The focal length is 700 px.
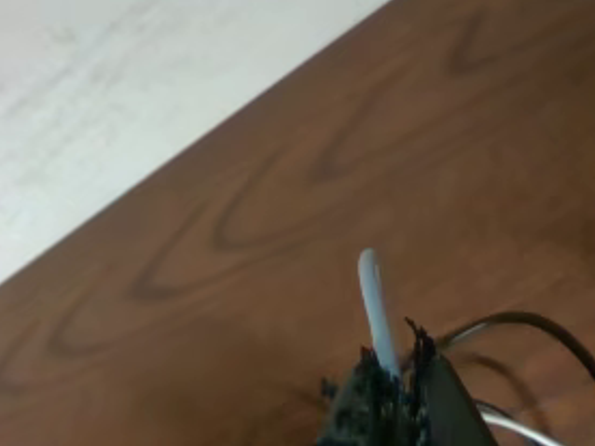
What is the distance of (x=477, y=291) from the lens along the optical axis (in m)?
0.441

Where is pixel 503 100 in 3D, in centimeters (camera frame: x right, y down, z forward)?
(14.3, -8.5, 46.8)

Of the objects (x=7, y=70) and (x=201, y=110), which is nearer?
(x=7, y=70)

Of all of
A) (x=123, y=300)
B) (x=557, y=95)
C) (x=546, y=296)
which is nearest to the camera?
(x=546, y=296)

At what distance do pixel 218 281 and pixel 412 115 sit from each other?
0.206 metres

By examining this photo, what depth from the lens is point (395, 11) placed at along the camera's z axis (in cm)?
55.0

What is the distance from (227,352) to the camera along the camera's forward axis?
0.551 m

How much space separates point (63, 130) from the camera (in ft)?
1.956

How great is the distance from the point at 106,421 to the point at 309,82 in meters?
0.324

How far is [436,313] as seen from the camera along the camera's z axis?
455 mm

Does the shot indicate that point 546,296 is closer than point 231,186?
Yes

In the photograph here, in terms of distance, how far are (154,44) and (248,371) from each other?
10.11 inches

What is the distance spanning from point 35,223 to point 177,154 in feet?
0.504

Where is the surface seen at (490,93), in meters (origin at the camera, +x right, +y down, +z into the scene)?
(0.136, -0.091, 0.476)

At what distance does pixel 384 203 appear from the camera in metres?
0.503

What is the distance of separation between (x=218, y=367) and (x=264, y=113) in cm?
21.2

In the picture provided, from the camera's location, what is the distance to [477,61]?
48.9 centimetres

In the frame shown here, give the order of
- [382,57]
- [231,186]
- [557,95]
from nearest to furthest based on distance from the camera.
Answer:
1. [557,95]
2. [382,57]
3. [231,186]

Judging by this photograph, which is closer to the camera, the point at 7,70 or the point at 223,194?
the point at 7,70

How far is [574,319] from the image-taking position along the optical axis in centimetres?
39.9

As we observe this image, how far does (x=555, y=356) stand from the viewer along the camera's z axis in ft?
1.315

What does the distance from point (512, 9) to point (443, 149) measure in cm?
11.5

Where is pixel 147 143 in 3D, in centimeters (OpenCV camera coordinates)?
(-13.0, -7.2, 63.3)
